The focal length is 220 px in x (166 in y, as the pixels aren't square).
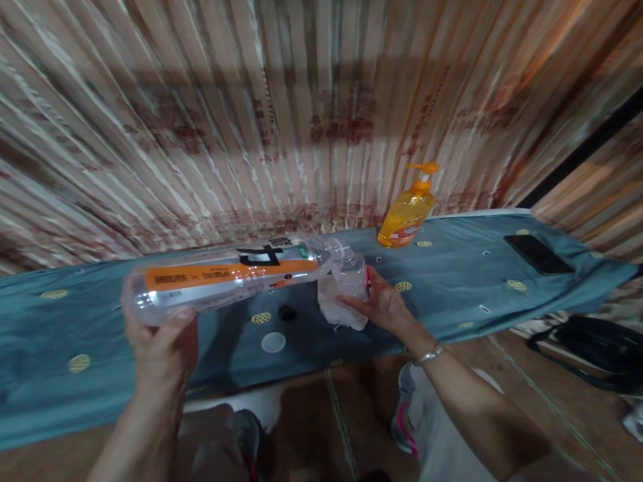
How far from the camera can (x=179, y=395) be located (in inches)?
8.51

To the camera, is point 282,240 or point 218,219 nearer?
point 282,240

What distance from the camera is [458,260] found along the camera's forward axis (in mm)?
539

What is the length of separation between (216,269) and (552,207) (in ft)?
4.197

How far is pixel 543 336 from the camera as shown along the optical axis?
0.782 m

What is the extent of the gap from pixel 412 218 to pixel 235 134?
70.3cm

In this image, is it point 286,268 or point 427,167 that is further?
point 427,167

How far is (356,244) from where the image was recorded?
0.584 metres

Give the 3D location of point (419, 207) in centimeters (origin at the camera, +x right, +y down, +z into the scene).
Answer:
(20.9, -9.5, 46.5)

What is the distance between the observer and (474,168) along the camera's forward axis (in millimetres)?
1004

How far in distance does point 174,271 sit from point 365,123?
840mm

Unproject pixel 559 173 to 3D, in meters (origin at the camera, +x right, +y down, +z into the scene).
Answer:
(0.678, -0.254, 0.618)

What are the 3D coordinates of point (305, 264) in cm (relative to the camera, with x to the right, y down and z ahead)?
(-1.7, 3.5, 24.5)

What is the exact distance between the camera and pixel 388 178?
947mm

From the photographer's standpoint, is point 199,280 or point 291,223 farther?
point 291,223

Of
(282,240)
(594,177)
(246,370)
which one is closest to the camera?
(282,240)

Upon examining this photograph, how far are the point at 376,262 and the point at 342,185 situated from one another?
0.593m

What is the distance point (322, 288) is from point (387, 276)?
0.513ft

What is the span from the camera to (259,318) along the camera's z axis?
0.430 metres

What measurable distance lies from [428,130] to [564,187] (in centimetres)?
61.9

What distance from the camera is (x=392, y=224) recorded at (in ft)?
1.618

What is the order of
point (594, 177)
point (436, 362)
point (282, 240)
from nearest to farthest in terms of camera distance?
point (282, 240)
point (436, 362)
point (594, 177)

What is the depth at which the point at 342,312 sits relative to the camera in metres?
0.418
